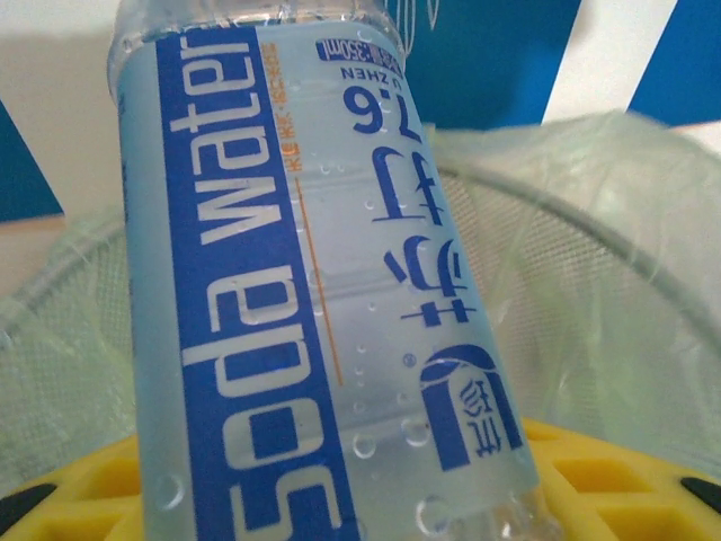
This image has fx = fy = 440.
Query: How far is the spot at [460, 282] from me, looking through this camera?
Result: 68mm
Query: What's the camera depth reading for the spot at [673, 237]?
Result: 169mm
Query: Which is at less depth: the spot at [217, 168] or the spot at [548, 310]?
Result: the spot at [217, 168]
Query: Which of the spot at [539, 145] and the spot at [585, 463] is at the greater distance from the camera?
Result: the spot at [539, 145]
